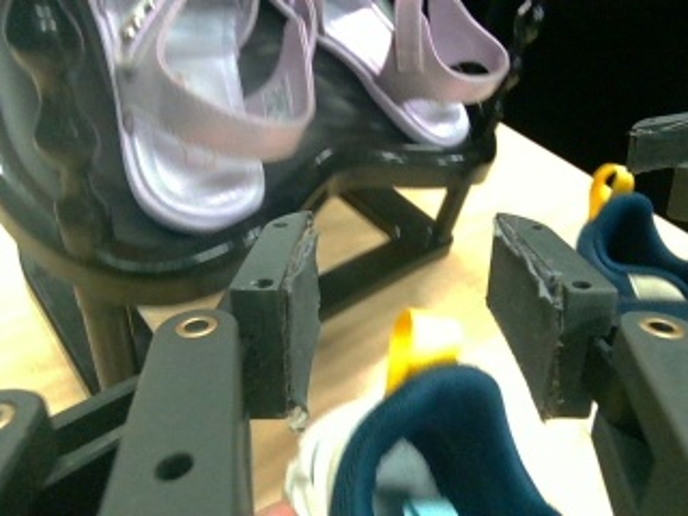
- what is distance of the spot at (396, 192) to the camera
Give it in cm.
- 41.0 cm
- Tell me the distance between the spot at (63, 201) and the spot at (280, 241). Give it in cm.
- 9.6 cm
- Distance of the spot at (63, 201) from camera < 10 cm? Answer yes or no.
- no
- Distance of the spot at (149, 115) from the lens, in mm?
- 157 mm
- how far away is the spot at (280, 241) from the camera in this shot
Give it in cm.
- 9.5 cm
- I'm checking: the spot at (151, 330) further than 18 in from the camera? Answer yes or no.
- no
